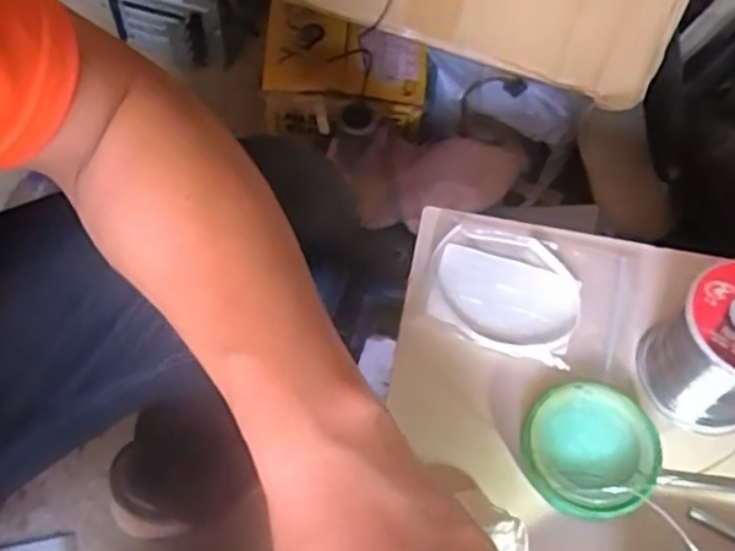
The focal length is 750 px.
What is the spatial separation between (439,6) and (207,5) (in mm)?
488

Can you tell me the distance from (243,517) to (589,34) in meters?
0.571

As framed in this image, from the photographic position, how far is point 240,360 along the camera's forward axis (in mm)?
312

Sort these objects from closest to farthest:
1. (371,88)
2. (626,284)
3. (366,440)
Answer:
(366,440) → (626,284) → (371,88)

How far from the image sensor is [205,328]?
32.7 cm

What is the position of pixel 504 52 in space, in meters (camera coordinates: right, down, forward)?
(0.122, -0.200, 0.669)

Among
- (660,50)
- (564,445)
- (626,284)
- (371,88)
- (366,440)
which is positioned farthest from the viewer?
(371,88)

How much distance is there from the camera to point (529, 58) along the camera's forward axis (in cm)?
66.5

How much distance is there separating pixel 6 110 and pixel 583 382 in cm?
29.7

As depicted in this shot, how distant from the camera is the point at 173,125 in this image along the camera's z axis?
14.11 inches

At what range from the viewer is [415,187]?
766 mm

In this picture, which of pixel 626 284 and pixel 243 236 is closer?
pixel 243 236

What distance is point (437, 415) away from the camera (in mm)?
390

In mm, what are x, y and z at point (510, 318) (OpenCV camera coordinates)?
(78, 24, 411)

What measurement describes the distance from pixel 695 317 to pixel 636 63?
376mm

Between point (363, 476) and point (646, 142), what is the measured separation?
66.7cm

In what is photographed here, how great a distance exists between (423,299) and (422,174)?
0.368 metres

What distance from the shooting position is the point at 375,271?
742mm

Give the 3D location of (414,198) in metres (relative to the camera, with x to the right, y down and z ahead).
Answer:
(0.048, -0.078, 0.765)

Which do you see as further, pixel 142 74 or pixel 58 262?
pixel 58 262

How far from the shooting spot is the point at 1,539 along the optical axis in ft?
2.523

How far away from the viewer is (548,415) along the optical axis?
37.3 cm

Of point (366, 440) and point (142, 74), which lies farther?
point (142, 74)
